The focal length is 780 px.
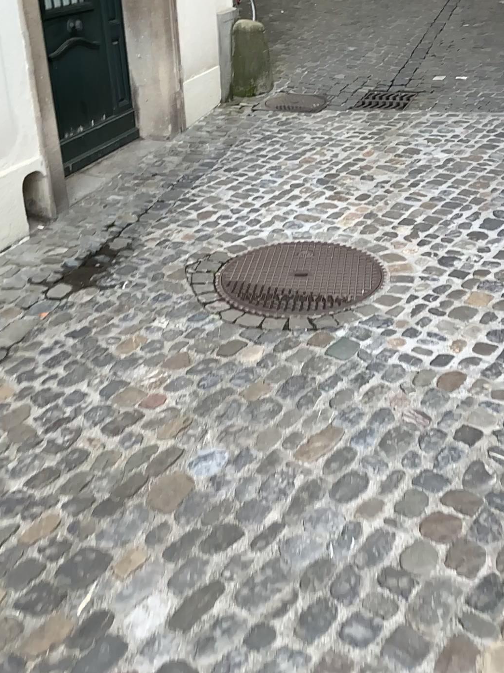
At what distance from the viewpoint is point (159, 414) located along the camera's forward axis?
249cm

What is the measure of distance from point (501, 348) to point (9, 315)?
1879 mm

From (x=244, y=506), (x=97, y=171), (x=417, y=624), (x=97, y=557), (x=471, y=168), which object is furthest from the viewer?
(x=97, y=171)

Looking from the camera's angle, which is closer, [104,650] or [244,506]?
[104,650]

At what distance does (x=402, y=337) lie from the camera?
280cm

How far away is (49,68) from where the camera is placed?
4.35 m

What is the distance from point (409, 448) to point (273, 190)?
2.29 metres

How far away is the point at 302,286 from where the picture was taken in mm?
3195

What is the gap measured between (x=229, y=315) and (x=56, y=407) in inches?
31.2

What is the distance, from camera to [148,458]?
230cm

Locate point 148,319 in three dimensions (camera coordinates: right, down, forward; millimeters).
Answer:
(-401, -68, 3051)

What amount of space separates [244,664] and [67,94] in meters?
3.66

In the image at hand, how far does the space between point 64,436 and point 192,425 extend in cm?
39

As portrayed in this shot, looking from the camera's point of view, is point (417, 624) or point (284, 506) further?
point (284, 506)

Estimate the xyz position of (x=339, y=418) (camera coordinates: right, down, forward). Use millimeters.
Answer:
(270, 251, 2411)

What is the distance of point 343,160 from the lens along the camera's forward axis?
4.59 metres

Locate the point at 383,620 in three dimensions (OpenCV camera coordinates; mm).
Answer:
(290, 622, 1746)

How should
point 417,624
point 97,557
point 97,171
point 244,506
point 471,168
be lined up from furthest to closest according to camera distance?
point 97,171 > point 471,168 > point 244,506 > point 97,557 > point 417,624

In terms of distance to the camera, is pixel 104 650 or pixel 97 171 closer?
pixel 104 650

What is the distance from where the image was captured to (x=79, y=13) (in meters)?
4.47

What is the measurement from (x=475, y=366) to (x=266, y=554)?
3.49 feet

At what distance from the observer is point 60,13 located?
14.3 ft

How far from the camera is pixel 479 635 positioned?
5.56 ft
